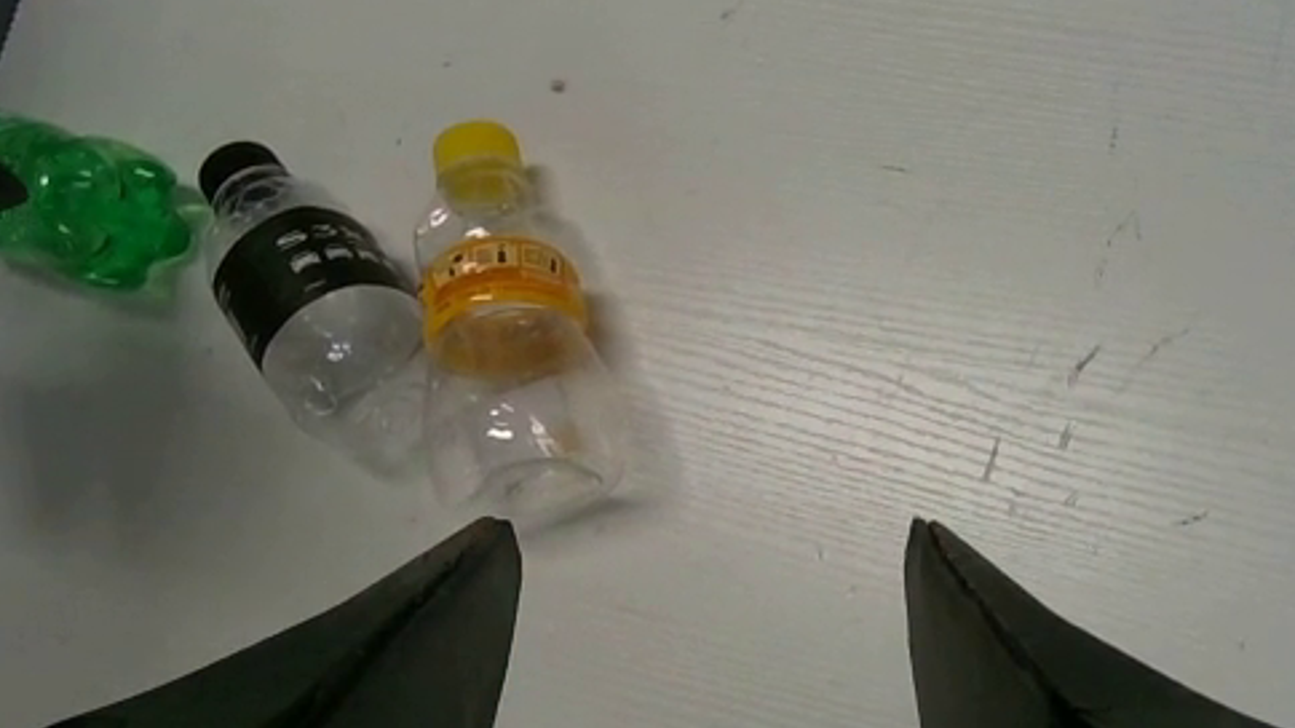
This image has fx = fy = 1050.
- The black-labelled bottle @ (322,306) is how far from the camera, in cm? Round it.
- ~36 centimetres
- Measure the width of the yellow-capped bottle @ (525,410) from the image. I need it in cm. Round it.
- ~5 centimetres
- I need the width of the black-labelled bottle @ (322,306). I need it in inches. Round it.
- ~2 inches
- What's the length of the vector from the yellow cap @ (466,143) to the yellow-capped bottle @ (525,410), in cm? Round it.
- ~10 centimetres
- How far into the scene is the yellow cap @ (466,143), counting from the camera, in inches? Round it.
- ~15 inches
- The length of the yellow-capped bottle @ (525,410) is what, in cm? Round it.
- ~14 centimetres
